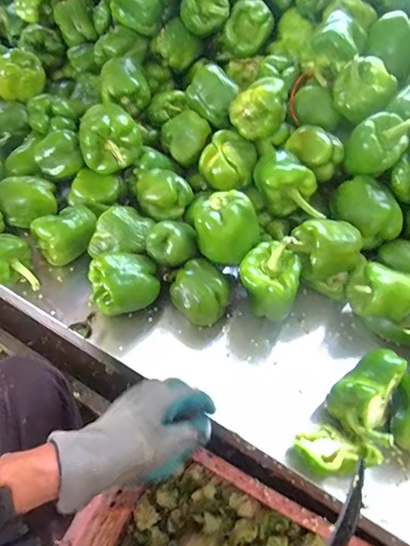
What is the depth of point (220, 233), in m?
0.497
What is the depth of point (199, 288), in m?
0.520
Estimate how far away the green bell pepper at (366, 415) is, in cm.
46.9
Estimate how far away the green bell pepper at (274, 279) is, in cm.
51.6
